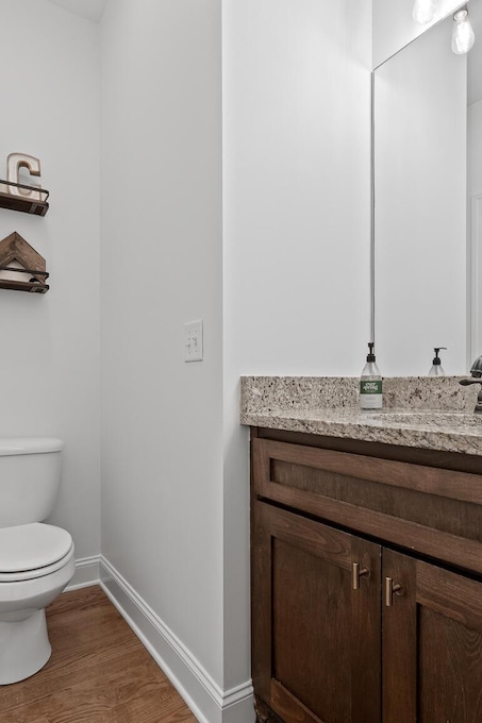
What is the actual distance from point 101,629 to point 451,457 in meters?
1.63

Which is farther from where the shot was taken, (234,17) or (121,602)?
(121,602)

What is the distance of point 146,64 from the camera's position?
1.81m

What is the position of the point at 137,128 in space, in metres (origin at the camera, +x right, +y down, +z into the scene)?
(-0.38, -0.86, 1.89)

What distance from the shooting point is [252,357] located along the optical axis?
1.33 m

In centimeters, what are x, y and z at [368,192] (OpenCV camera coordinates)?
(43, -56, 166)

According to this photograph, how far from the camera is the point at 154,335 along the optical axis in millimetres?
1708

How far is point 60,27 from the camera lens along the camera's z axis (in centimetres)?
231

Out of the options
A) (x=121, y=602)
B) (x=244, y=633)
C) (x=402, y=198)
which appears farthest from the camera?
(x=121, y=602)

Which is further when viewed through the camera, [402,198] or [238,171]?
[402,198]

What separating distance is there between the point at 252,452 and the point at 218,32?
1.09 metres

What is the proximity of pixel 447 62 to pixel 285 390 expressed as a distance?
108 cm

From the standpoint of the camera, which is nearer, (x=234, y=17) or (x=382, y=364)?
(x=234, y=17)

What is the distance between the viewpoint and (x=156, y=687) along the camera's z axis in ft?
4.87

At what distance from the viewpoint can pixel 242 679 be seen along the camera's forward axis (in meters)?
1.27

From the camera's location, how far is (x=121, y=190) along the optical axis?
206 cm

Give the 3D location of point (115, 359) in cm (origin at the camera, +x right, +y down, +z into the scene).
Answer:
(-53, 0, 213)

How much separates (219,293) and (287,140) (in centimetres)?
52

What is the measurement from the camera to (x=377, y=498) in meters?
0.90

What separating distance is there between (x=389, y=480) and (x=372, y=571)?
18 cm

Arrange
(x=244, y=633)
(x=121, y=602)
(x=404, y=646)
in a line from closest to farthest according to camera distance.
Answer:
(x=404, y=646), (x=244, y=633), (x=121, y=602)

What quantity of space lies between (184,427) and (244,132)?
33.0 inches

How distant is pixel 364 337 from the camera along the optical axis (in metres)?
1.63
